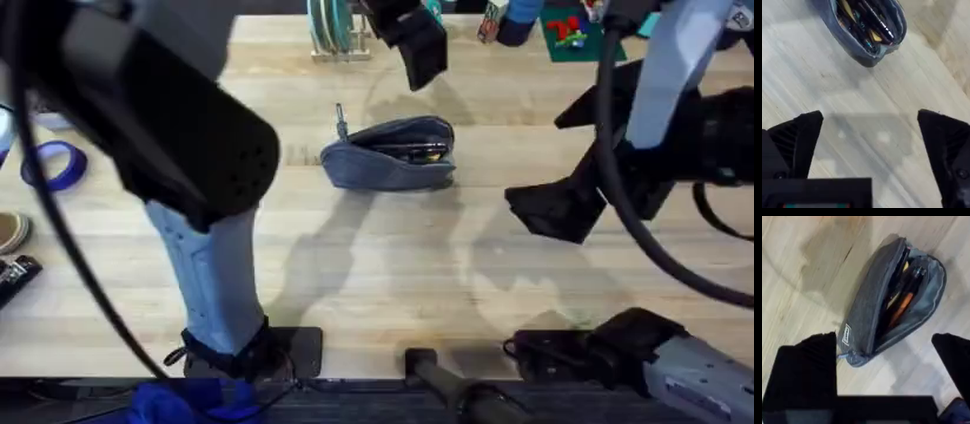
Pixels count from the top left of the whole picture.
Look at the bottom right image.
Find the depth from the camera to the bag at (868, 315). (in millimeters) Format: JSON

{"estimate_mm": 335}

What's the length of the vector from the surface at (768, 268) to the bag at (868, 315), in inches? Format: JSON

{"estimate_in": 7.8}

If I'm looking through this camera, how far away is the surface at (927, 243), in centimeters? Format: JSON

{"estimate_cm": 38.9}

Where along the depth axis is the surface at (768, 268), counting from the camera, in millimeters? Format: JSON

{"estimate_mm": 359}

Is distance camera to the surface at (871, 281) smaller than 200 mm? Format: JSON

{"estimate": false}

